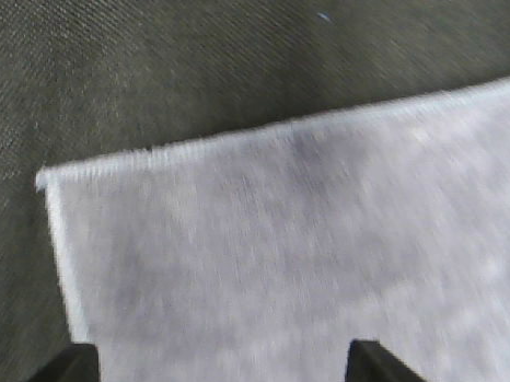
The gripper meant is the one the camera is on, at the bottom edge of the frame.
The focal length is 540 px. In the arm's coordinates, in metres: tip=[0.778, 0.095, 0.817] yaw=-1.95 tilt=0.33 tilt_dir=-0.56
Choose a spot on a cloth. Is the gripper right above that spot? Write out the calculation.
Cloth: at (227, 262)
Going straight down, the gripper lands at: (202, 314)
Gap right in the image: about 0.008 m
Gap up in the image: about 0.020 m
Image right, in the arm's axes = (cos(yaw), sin(yaw)) = (cos(-1.95), sin(-1.95)) = (-0.370, -0.929)
Image up, in the arm's axes = (-sin(yaw), cos(yaw)) = (0.929, -0.370)
Move = gap right * image right + gap up * image up = 0.008 * (-0.370, -0.929) + 0.020 * (0.929, -0.370) = (0.016, -0.015) m
Target = tip + move = (0.778, 0.095) + (0.016, -0.015) = (0.794, 0.080) m
Length of the move = sqrt(0.016^2 + (-0.015)^2) = 0.022 m
Lined up (within 0.02 m)? 0.022 >= 0.02, so no
